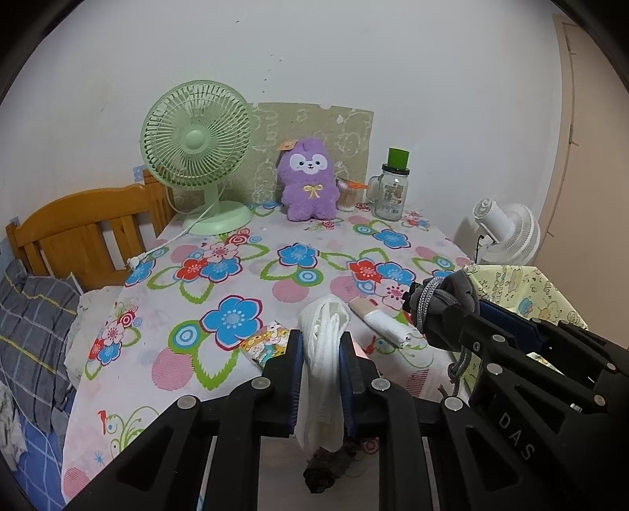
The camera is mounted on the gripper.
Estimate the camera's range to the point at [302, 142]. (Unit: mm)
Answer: 554 millimeters
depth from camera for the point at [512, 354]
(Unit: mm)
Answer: 76 millimeters
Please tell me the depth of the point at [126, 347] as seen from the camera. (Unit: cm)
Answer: 23.3 centimeters
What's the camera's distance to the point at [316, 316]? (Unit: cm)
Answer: 10.9 centimeters
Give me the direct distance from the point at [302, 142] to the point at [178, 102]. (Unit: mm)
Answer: 339 millimeters
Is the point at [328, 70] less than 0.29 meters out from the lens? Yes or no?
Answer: no
